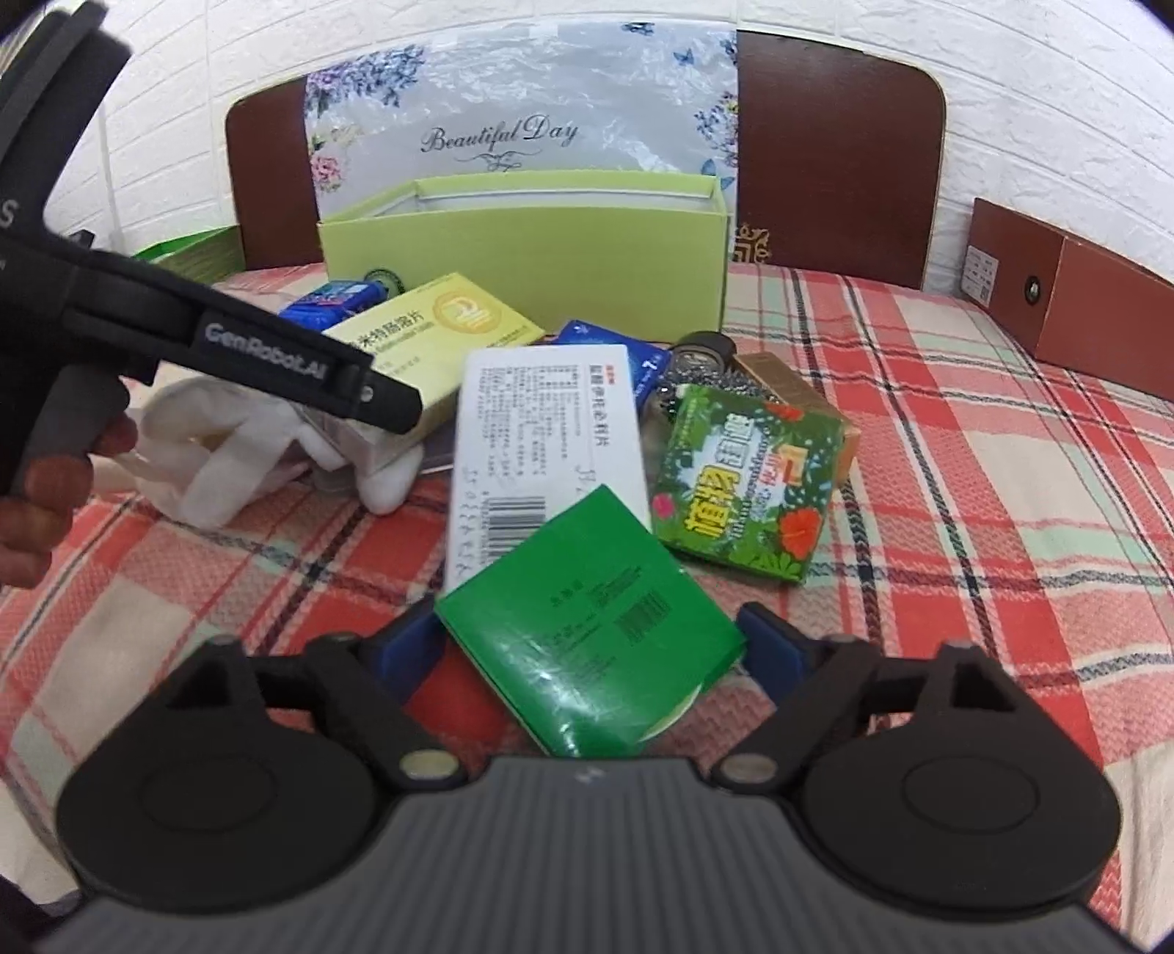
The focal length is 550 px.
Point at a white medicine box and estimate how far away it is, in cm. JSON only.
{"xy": [544, 441], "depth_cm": 18.5}
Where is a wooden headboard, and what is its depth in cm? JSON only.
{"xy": [837, 147], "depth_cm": 40.8}
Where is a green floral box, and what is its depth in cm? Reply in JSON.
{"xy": [742, 485], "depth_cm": 18.3}
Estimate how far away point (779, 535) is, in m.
0.175
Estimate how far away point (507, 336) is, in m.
0.262
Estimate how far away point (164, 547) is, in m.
0.194
